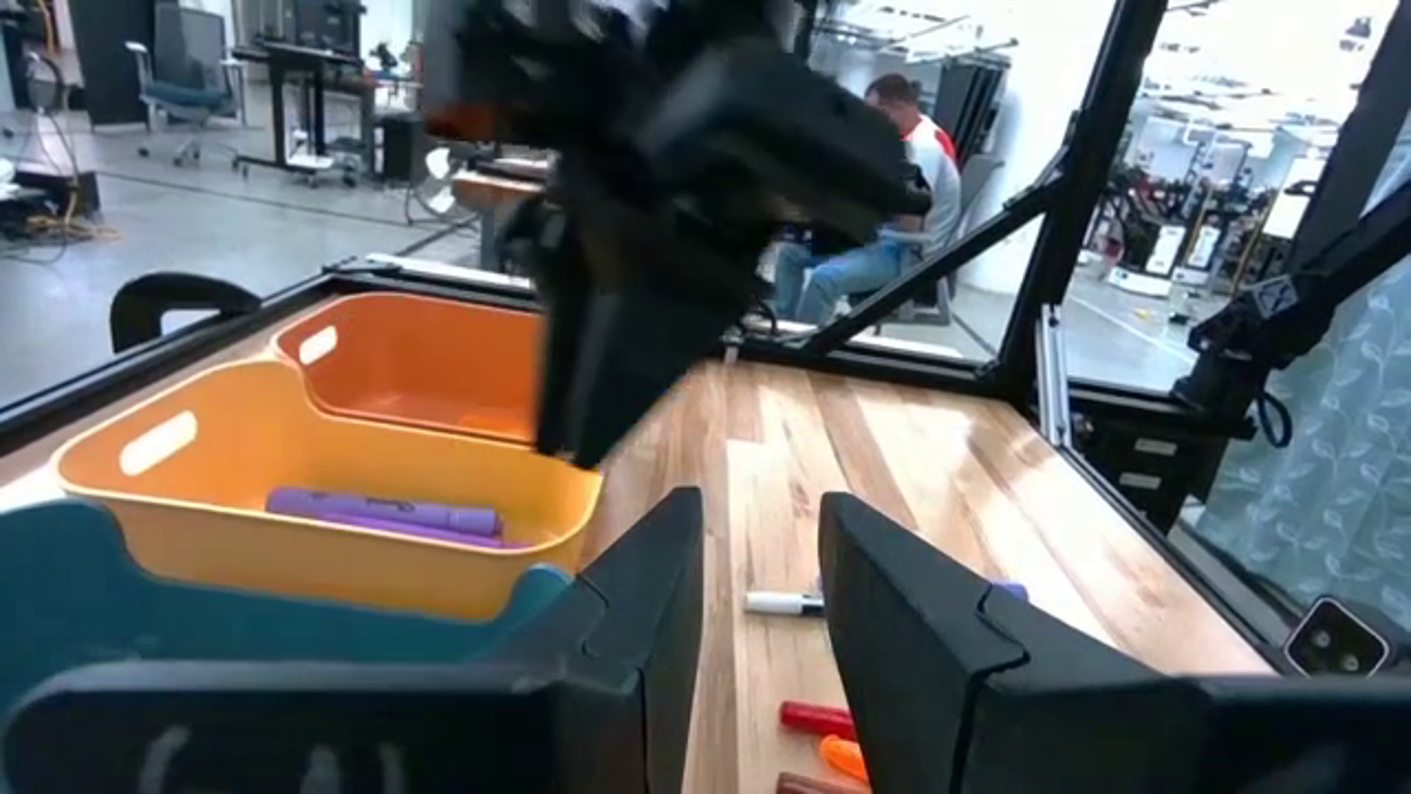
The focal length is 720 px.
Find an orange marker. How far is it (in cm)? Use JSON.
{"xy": [841, 750], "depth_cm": 30.7}
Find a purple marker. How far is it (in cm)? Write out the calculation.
Position in the image: (369, 508)
Endpoints: (267, 499), (500, 523)
Apparent size = √((500 - 267)² + (523 - 499)²) = 234 px
True size ≈ 11.4 cm
Depth = focal length × true size / apparent size = 720 × 11.4 / 234 = 35.1 cm
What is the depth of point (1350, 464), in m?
1.799
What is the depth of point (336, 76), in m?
4.021
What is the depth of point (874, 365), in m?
0.795
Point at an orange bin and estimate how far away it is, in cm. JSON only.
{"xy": [184, 464], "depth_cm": 34.6}
